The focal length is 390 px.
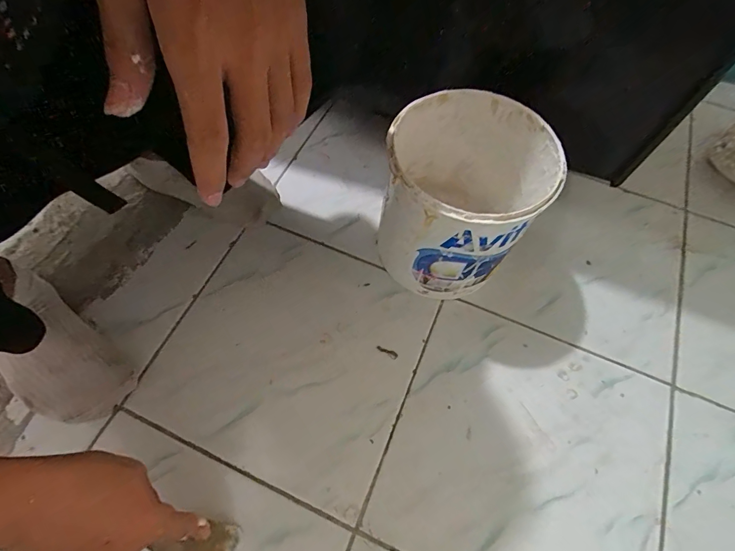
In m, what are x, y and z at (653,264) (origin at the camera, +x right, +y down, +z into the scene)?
(0.413, -0.015, 0.574)

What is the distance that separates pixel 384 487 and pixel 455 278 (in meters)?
0.25

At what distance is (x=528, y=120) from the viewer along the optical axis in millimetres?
443

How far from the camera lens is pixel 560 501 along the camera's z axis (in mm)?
420

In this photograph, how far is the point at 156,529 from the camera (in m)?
0.29

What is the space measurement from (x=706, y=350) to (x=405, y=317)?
1.298 feet

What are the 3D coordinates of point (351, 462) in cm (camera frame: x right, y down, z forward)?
(-1.8, 20.9, 42.4)

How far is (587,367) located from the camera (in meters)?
0.50

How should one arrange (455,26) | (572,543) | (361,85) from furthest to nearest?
1. (361,85)
2. (455,26)
3. (572,543)

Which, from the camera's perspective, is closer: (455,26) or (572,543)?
(572,543)

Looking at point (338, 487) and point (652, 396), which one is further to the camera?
point (652, 396)

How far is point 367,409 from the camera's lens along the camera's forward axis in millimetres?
451

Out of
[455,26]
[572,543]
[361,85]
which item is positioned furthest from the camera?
[361,85]

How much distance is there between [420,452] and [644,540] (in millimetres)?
250

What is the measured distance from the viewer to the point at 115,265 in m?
0.52

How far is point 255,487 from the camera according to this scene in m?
0.41

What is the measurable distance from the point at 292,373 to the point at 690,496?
469 mm

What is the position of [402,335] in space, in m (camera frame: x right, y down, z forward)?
(0.043, 0.078, 0.492)

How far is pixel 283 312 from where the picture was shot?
0.51 metres

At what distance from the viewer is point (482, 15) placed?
493mm

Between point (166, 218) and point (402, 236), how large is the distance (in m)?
0.35
